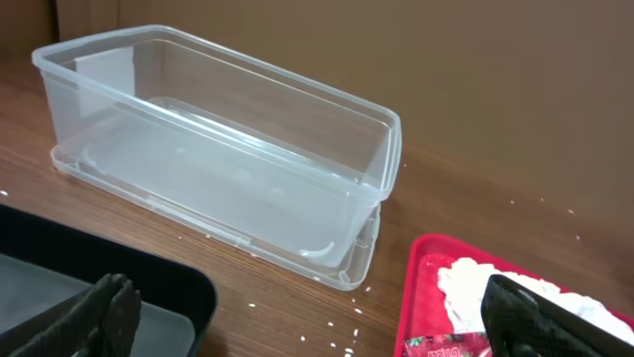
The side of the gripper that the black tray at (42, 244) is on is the left.
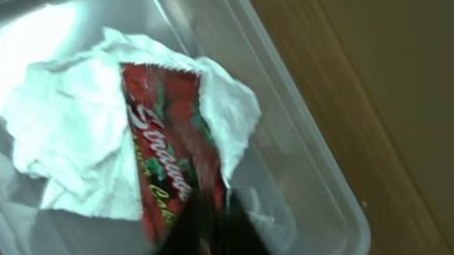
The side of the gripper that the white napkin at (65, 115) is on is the left.
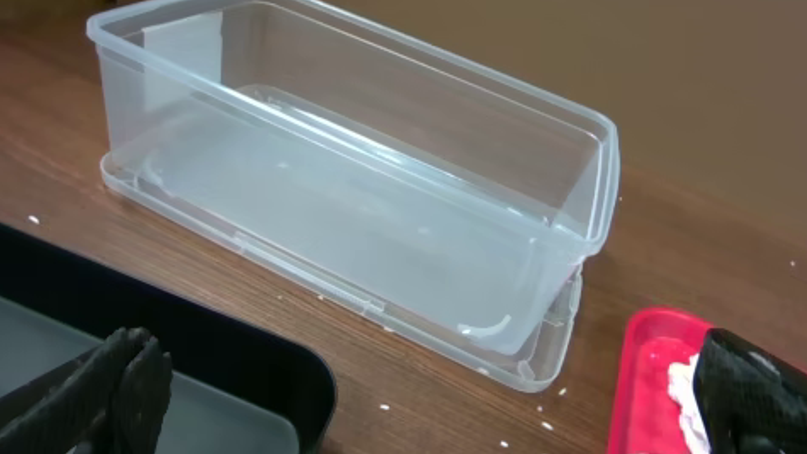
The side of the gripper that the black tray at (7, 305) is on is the left.
